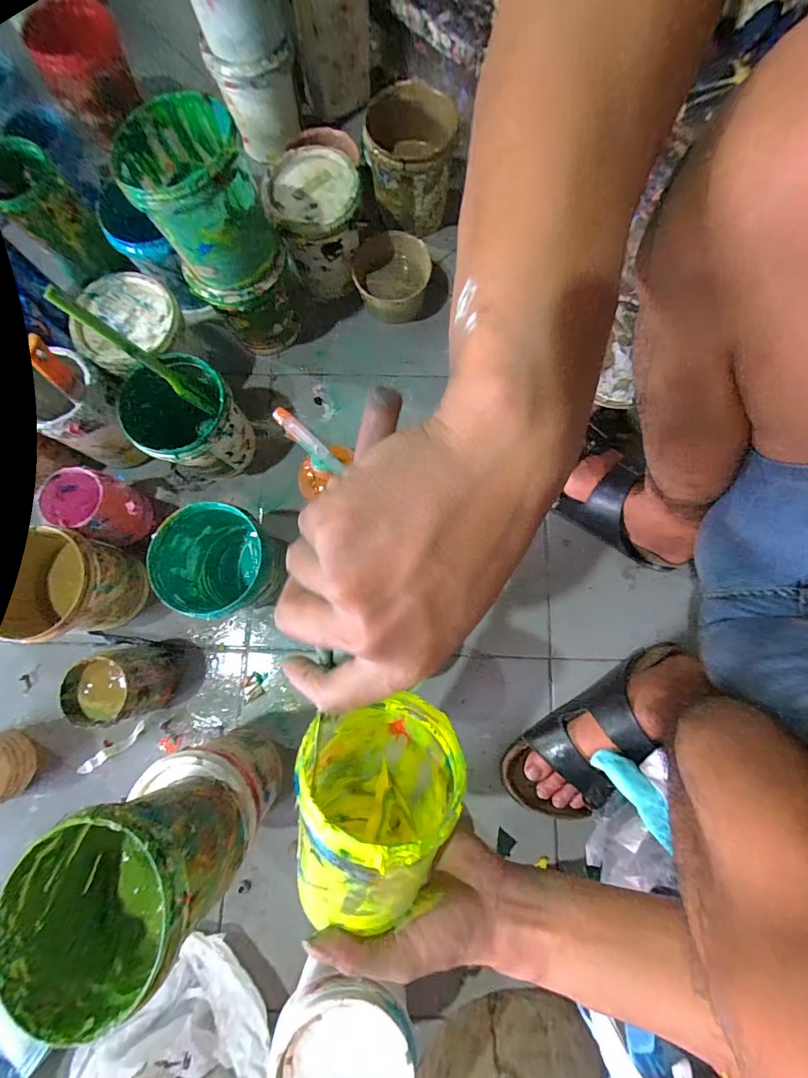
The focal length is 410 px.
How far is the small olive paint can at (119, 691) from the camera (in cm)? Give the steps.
Endpoints: (59, 703), (179, 665)
Real span ≈ 15.3 cm
Apparent span = √((179 - 59)² + (703 - 665)²) = 126 px
Distance = focal length × real span / apparent span = 410 × 15.3 / 126 = 49.8 cm
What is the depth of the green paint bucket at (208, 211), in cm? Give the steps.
Endpoints: (161, 93), (243, 298)
Real span ≈ 24.2 cm
Apparent span = √((243 - 161)² + (298 - 93)²) = 221 px
Distance = focal length × real span / apparent span = 410 × 24.2 / 221 = 44.9 cm
